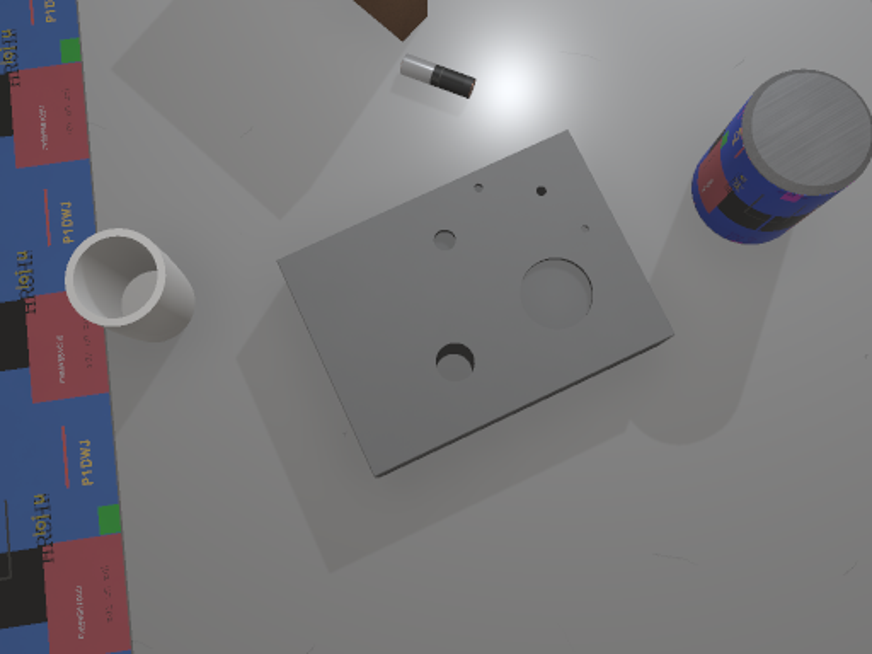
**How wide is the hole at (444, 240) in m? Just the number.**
0.013

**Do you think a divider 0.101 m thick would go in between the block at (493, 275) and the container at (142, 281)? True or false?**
false

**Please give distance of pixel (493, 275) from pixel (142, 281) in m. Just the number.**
0.230

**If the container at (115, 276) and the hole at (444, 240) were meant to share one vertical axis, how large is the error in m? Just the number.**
0.191

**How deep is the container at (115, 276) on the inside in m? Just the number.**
0.073

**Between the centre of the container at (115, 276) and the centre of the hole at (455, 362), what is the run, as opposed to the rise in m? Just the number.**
0.200

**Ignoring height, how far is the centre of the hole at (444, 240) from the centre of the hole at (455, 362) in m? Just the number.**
0.076

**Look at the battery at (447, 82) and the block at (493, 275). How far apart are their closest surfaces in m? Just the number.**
0.060

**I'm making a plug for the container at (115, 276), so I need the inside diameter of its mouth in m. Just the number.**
0.048

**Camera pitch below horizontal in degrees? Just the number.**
80

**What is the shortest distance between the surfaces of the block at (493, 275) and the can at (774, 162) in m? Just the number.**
0.064

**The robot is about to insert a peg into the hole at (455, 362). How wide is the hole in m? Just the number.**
0.023

